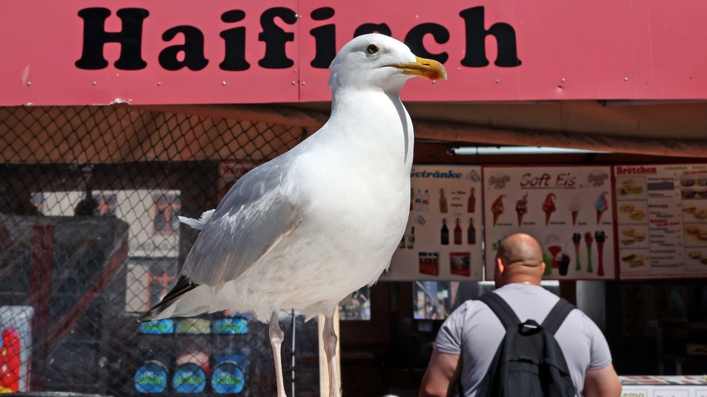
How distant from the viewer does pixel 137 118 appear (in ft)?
12.5

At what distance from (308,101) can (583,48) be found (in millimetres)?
1283

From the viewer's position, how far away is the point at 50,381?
3.75 meters

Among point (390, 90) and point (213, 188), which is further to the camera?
point (213, 188)

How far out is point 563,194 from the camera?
4.46 metres

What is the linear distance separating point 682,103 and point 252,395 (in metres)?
2.72

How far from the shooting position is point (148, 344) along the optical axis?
377 cm

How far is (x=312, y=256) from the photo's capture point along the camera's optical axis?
1.52m

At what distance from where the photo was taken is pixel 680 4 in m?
3.09

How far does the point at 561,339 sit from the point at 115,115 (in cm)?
269

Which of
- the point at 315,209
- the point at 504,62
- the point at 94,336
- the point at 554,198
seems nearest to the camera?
the point at 315,209

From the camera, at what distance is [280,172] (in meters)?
1.63

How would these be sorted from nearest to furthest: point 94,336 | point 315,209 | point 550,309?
point 315,209, point 550,309, point 94,336

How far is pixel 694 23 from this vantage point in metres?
3.07

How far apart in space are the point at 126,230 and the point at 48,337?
2.39 feet

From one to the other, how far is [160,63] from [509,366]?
2.05 metres

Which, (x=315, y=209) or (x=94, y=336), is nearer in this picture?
(x=315, y=209)

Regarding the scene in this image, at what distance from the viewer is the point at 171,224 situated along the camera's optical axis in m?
3.84

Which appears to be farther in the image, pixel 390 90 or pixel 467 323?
pixel 467 323

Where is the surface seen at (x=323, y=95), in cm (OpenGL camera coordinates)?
(-14, 47, -305)

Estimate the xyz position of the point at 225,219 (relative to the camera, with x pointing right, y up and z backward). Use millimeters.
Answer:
(-339, -55, -1778)

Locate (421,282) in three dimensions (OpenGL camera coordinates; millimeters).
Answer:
(526, -655, -5184)

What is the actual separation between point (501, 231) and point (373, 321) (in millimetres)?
1534
